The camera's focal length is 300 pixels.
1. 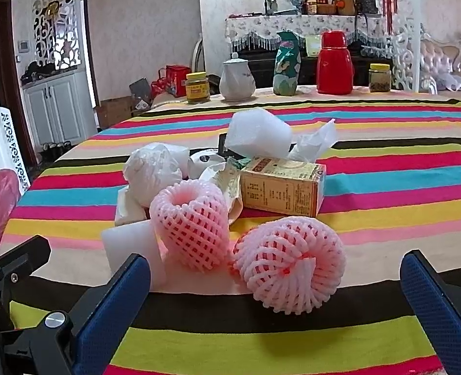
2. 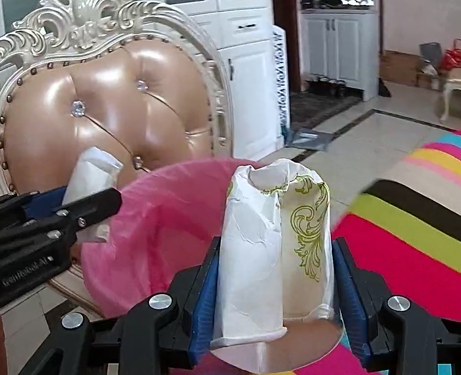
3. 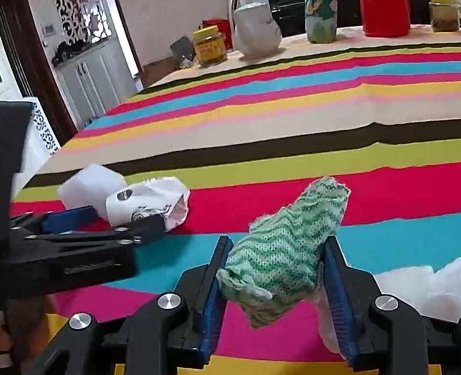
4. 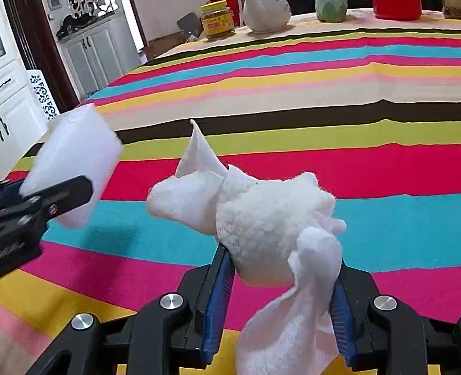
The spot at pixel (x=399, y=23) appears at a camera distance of 2 ft.
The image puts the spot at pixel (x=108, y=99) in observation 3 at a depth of 10 ft.
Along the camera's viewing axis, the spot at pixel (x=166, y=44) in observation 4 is 13 ft out.
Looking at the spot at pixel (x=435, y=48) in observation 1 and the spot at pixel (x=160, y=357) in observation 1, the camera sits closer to the spot at pixel (x=160, y=357) in observation 1.
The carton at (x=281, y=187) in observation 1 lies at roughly 1 ft from the camera.
